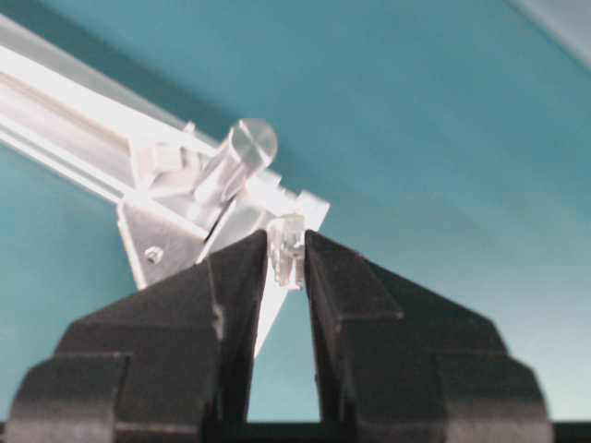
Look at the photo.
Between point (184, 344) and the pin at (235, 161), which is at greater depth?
The pin at (235, 161)
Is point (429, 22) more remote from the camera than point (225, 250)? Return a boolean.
True
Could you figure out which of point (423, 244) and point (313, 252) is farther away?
Point (423, 244)
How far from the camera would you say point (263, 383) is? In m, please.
About 0.202 m
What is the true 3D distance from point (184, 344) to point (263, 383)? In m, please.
About 0.124 m
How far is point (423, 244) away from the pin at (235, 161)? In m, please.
About 0.117 m
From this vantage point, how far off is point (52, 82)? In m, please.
About 0.167 m
